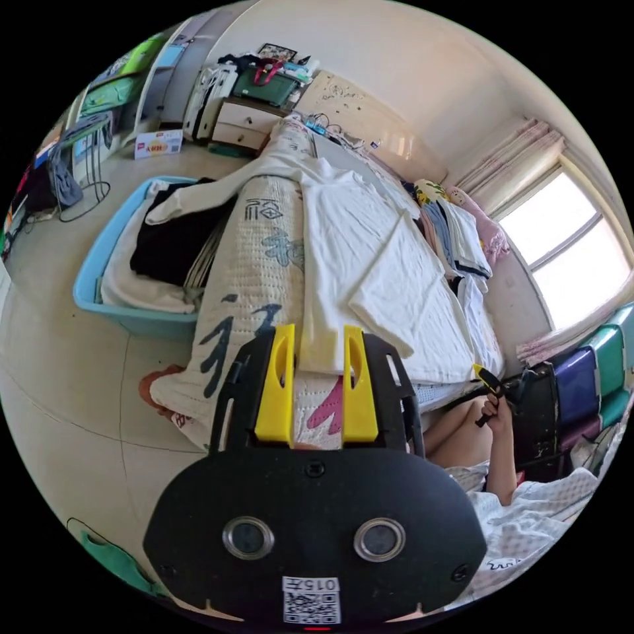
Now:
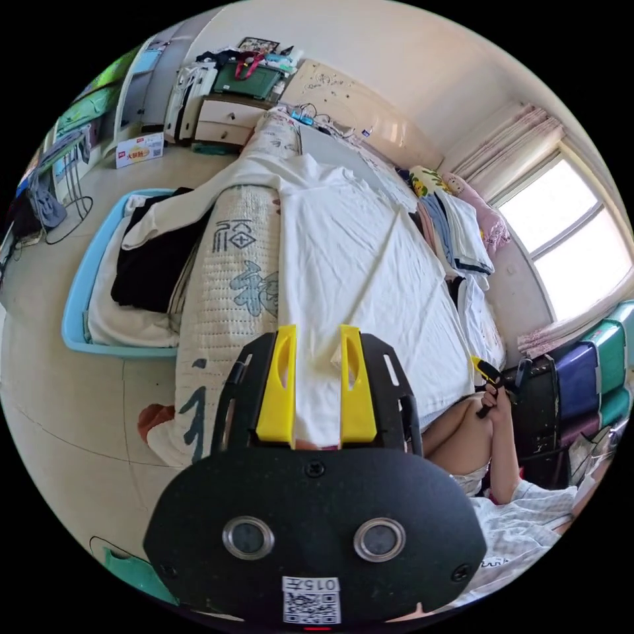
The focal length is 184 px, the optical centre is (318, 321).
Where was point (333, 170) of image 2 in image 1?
[345, 173]
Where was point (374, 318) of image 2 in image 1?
[382, 285]
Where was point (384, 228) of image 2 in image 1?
[389, 225]
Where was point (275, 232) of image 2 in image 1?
[298, 212]
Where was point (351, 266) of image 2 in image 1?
[362, 245]
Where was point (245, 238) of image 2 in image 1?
[273, 212]
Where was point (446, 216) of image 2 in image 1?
[447, 221]
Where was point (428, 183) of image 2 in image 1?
[432, 195]
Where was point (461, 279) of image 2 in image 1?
[461, 278]
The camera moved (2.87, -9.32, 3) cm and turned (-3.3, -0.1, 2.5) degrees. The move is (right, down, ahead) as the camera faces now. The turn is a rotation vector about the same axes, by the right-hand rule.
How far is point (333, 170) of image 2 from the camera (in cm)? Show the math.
Same point in image 1: (345, 173)
Lens distortion: too large to triangulate
Depth by eye ≈ 58.1 cm
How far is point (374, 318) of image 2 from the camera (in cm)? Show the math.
Same point in image 1: (382, 285)
Lens distortion: small
With the camera's turn undone = (382, 285) rotated by (3.3, 0.1, -2.5) degrees = (381, 271)
Shift in y = 271 - 318 = -47 px
Pixels from centre = 271 - 321 = -50 px
Depth = (focal length · move down - pixels from centre · move ahead) / shift = (184 · (-9.32) - (-50) · 3) / (-47) = (-1714.88 - (-150)) / (-47) = -1564.88 / (-47) = 33.3 cm
